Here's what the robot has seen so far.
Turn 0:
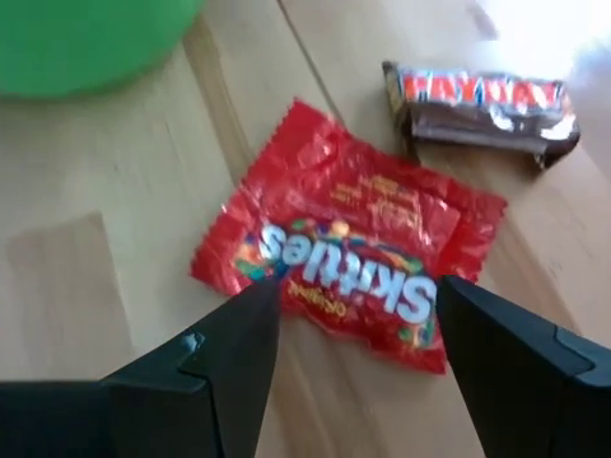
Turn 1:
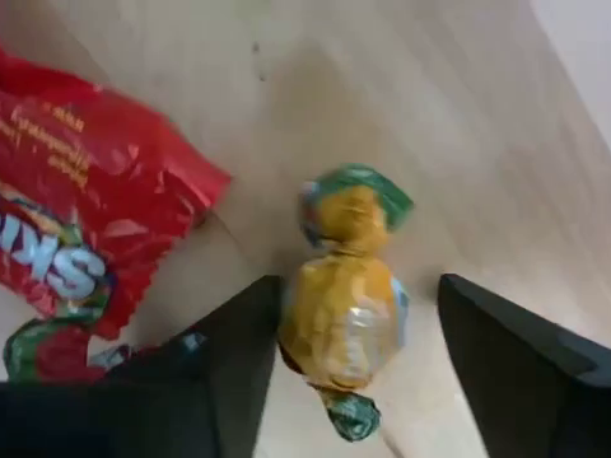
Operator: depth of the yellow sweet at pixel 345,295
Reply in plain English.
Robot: The yellow sweet at pixel 345,295 has a depth from the camera of 3.3 in.
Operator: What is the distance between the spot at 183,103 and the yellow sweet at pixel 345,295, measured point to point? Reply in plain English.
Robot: The distance separating the spot at 183,103 and the yellow sweet at pixel 345,295 is roughly 2.3 in.
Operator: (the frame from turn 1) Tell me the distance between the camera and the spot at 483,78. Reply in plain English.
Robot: Relative to the camera, the spot at 483,78 sits at a depth of 3.7 in.
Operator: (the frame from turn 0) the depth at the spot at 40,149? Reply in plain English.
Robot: From the lens, the spot at 40,149 is about 5.7 in away.
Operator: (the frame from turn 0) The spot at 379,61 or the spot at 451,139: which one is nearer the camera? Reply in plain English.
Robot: Between the spot at 379,61 and the spot at 451,139, the one that comes first in depth is the spot at 451,139.
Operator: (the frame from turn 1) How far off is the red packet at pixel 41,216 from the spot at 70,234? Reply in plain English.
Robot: The distance of the spot at 70,234 from the red packet at pixel 41,216 is about 0.3 in.
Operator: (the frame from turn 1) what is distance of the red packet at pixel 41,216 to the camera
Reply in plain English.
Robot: From where the picture was taken, the red packet at pixel 41,216 is about 3.7 in away.
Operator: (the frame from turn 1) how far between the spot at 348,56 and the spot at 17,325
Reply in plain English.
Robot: The straight-line distance between the spot at 348,56 and the spot at 17,325 is 4.4 in.
